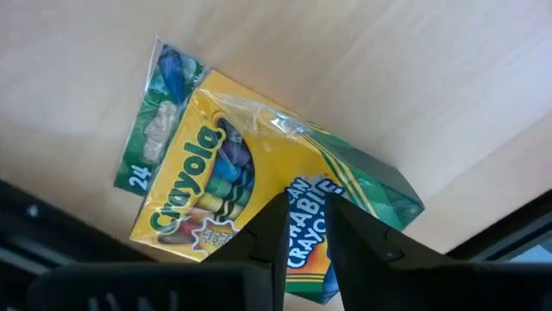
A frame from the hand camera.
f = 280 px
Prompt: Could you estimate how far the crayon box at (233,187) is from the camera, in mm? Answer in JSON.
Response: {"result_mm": 109}

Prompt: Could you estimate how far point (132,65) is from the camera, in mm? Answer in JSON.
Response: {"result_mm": 109}

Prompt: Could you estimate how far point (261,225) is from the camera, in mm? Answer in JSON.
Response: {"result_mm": 75}

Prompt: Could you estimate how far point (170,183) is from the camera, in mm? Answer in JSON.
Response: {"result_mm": 107}

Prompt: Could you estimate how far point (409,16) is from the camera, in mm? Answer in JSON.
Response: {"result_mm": 103}

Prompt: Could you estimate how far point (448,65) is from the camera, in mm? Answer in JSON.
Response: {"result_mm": 112}

